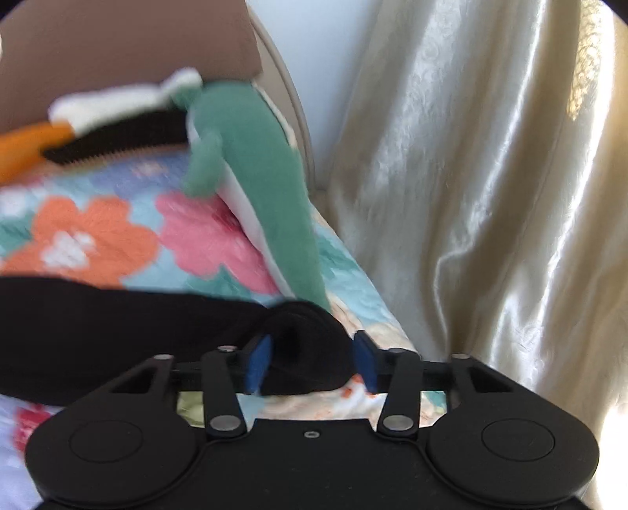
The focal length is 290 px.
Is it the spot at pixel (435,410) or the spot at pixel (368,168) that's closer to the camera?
The spot at pixel (435,410).
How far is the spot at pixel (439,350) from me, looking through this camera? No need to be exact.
469mm.
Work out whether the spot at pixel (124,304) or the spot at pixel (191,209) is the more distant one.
The spot at pixel (191,209).
